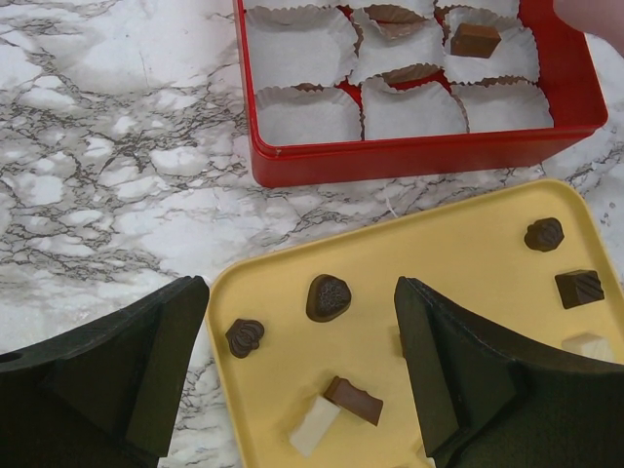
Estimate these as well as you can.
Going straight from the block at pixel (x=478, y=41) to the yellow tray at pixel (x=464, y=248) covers 17.4 centimetres.
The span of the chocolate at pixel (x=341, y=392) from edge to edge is 1.4 centimetres.
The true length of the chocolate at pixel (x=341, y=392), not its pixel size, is 3.6 centimetres.
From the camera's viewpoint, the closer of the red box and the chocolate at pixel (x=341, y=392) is the chocolate.
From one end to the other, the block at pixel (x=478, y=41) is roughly 3.8 centimetres.
